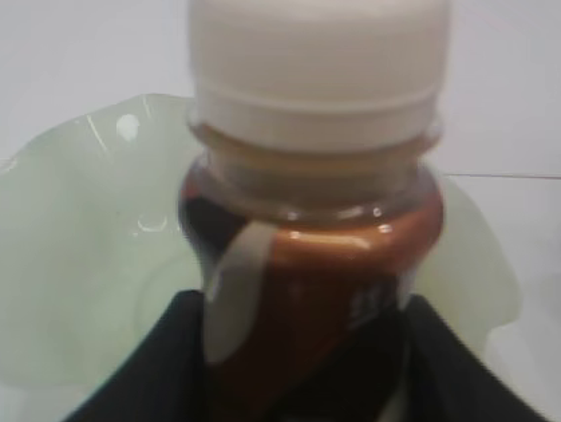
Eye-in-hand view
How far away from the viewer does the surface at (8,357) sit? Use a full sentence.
Judging by eye, the surface at (8,357) is 22 cm from the camera.
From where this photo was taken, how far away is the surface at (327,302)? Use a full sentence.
From the lens, the surface at (327,302) is about 8 cm away.
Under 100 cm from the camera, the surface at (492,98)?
yes
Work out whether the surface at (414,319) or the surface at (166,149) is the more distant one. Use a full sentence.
Between the surface at (414,319) and the surface at (166,149), the one lying at greater depth is the surface at (166,149).
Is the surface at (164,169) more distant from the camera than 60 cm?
no
